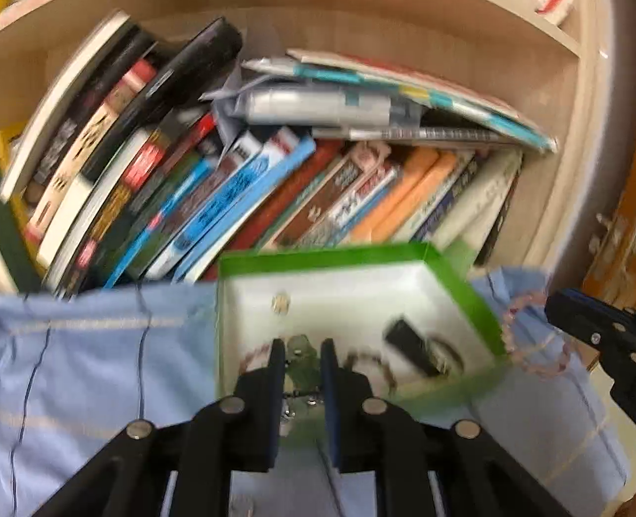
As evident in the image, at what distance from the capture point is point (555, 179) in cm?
31.1

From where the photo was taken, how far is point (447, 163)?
337 mm

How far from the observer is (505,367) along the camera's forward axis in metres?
0.24

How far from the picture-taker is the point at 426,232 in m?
0.40

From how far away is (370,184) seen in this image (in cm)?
33.4

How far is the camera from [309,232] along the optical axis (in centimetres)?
36.0

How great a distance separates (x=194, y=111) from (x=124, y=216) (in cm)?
12.6

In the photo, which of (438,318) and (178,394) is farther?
(438,318)

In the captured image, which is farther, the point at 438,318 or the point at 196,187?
the point at 438,318

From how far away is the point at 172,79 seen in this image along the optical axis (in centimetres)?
21.9

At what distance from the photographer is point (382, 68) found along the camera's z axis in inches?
9.21

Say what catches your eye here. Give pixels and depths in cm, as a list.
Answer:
- green box [464, 296]: 32.7 cm
- blue striped cloth [53, 377]: 23.2 cm

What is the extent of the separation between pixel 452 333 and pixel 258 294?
0.25 metres

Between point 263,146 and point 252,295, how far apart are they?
179 mm

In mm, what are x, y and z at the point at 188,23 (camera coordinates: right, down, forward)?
(-184, -354, 320)

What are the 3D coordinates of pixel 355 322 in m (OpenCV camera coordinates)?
(0.045, 0.077, 0.363)

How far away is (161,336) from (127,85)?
0.910 feet

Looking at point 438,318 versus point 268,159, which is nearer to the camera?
point 268,159
